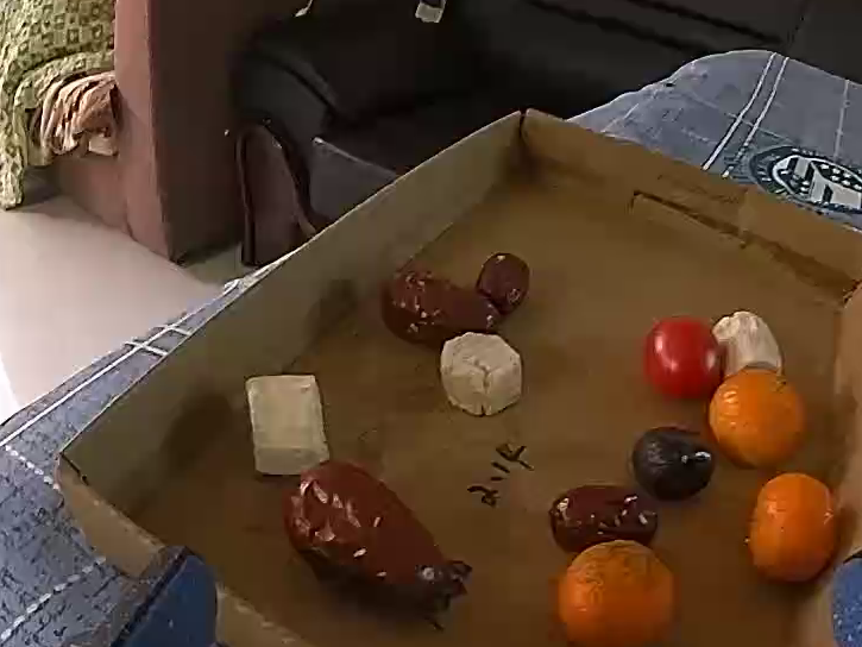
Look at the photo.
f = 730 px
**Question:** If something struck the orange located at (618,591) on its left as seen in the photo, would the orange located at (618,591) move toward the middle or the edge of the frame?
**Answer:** the edge

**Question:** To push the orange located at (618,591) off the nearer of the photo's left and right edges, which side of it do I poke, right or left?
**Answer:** left

